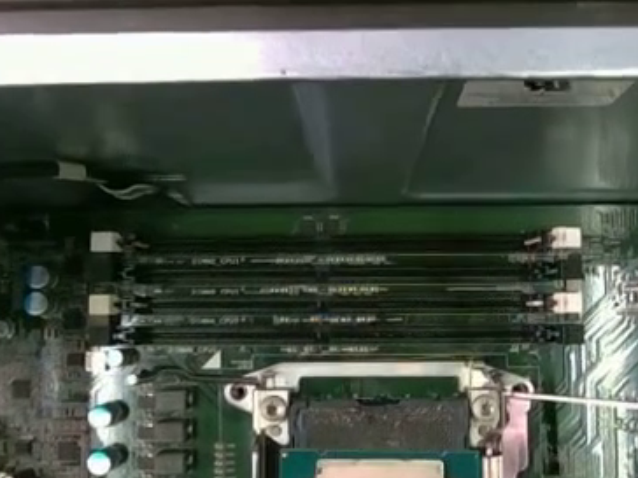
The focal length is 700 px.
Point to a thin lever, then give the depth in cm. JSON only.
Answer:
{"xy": [596, 401], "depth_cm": 22.6}

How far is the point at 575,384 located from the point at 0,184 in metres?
0.19

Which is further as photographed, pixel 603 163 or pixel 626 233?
pixel 626 233

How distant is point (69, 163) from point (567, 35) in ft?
0.49

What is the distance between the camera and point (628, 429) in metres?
0.23

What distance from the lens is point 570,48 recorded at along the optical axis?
0.291 ft

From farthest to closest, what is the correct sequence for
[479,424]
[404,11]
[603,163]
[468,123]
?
[479,424] > [603,163] > [468,123] > [404,11]

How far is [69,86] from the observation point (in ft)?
0.31

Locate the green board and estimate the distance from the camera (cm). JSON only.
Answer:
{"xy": [623, 282], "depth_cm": 23.1}

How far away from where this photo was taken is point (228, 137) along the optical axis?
0.16 m

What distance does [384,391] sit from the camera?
0.23 meters

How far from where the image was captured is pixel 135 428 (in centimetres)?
23.3

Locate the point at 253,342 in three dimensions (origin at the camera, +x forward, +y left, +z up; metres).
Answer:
(0.235, 0.022, -0.035)

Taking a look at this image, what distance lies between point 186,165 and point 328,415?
94 mm

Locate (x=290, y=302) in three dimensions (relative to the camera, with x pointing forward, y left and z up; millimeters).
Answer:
(234, 10, -21)

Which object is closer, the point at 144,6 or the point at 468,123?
the point at 144,6

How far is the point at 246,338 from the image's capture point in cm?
23.5

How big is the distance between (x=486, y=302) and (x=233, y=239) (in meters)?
0.09

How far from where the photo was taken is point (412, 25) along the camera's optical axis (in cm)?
9.0
